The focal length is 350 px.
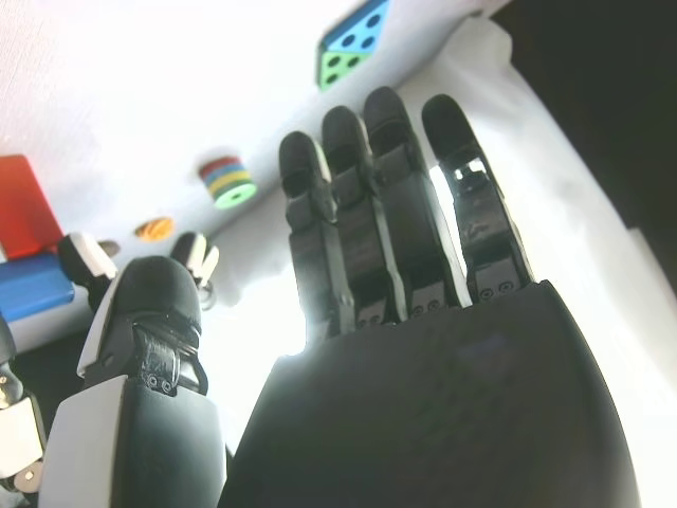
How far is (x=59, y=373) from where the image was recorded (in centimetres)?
59.0

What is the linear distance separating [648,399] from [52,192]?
0.55 meters

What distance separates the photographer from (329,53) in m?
0.26

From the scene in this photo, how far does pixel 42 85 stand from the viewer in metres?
0.17

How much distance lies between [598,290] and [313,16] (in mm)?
346

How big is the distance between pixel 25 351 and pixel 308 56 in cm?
67.6

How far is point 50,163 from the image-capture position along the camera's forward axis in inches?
8.74

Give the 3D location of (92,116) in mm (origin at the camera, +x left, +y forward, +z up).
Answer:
(161, 206, 92)

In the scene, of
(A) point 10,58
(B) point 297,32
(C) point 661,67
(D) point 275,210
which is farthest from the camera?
(D) point 275,210

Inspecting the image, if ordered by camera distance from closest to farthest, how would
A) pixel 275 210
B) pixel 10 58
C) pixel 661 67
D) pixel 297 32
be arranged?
pixel 10 58 → pixel 297 32 → pixel 661 67 → pixel 275 210

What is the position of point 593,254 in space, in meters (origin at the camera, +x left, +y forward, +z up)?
(-0.231, 0.346, 0.016)

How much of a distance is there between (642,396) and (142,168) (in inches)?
19.88

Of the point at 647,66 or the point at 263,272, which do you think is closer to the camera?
the point at 647,66

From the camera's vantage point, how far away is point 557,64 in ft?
1.16

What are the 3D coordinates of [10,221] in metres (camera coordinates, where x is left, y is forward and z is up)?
(0.191, 0.184, 0.026)

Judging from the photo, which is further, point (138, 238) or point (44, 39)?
point (138, 238)

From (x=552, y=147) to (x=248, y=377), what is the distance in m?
0.50

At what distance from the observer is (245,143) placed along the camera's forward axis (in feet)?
1.08

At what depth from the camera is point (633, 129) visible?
0.34 m

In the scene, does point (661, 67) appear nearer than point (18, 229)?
No

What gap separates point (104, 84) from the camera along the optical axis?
189 millimetres

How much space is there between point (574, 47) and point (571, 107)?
0.191 ft

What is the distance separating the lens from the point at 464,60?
1.175 feet
